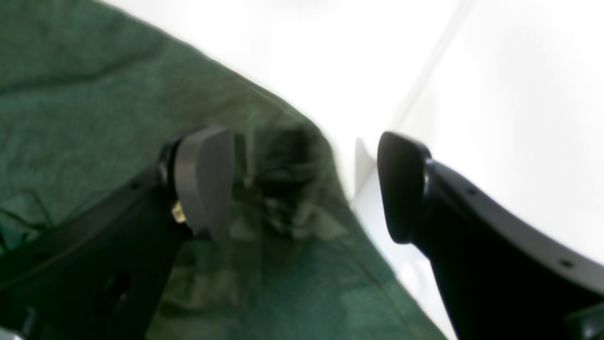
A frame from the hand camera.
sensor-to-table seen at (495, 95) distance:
5.9 inches
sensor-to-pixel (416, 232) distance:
3.2 inches
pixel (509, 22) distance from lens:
5.7 inches
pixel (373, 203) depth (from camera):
6.0 inches
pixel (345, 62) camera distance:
5.9 inches
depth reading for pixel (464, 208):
2.5 inches
